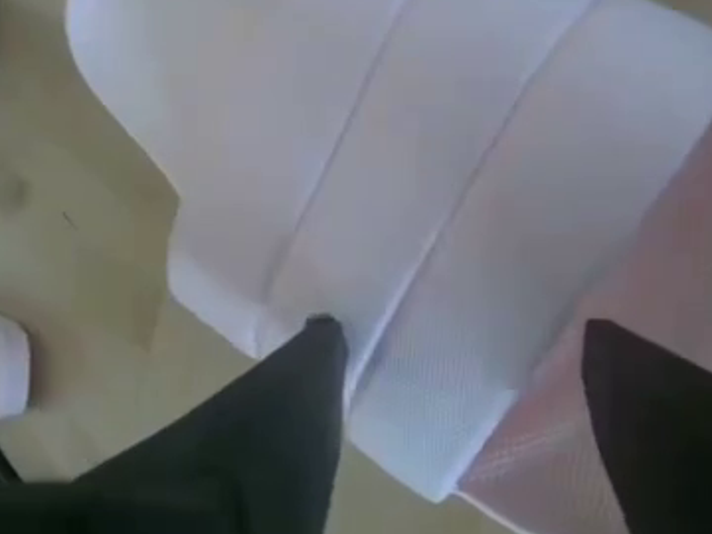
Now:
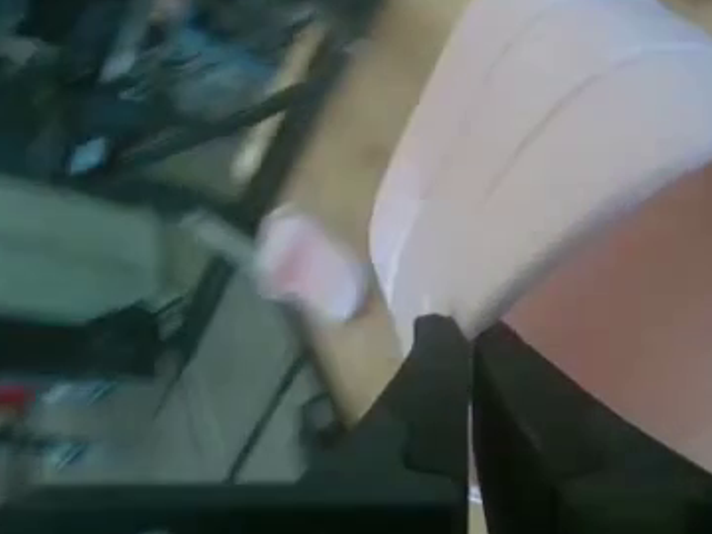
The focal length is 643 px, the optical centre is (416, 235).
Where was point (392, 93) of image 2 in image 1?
[15, 112]
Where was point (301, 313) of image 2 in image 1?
out of view
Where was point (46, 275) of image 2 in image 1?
out of view
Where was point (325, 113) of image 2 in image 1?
out of view
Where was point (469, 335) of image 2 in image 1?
on the gripper
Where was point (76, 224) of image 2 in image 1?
out of view
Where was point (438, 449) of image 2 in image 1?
on the gripper
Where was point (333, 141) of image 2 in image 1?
out of view
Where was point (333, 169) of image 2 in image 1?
out of view
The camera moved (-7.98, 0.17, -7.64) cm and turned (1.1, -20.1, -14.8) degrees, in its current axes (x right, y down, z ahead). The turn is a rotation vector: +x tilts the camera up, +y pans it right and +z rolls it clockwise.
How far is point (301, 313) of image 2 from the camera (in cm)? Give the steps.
Match in image 1: out of view, so can't triangulate
Depth ≈ 80.4 cm
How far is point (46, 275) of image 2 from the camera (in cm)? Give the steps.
Match in image 1: out of view, so can't triangulate
Depth ≈ 293.4 cm
